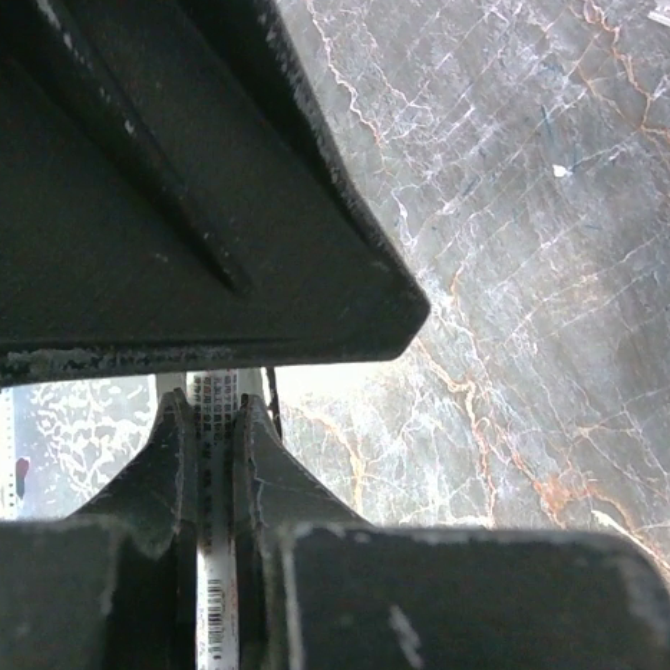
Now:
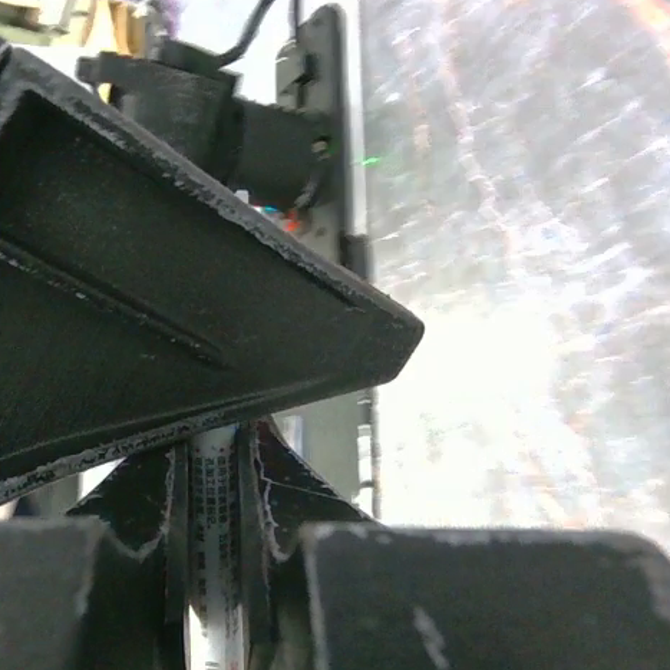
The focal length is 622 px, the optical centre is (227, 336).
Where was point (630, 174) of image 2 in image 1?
[471, 43]
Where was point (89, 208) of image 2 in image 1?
moved
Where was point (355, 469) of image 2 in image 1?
[257, 398]
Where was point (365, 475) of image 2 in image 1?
[267, 400]
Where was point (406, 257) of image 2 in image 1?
hidden
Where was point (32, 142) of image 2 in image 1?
moved
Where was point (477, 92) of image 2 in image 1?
[332, 6]
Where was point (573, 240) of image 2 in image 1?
[430, 116]
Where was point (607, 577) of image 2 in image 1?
on the gripper
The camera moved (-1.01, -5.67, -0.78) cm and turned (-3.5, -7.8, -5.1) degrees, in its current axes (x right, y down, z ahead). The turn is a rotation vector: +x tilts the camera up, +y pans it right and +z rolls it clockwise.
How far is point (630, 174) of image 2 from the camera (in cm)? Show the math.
Match in image 1: (471, 43)
Lens distortion: small
With the camera's turn undone = (471, 43) rotated by (3.5, 7.8, 5.1) degrees = (615, 2)
Disparity in y = 2 - 174 = -172 px
Pixels from centre = 2 - 336 = -334 px
Depth = (focal length × move down - pixels from centre × move ahead) / disparity = (622 × (-5.67) - (-334) × (-0.78)) / (-172) = (-3526.74 - 260.52) / (-172) = -3787.26 / (-172) = 22.0 cm
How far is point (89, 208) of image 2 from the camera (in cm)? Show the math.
Match in image 1: it moved, so can't triangulate
Depth ≈ 8.9 cm
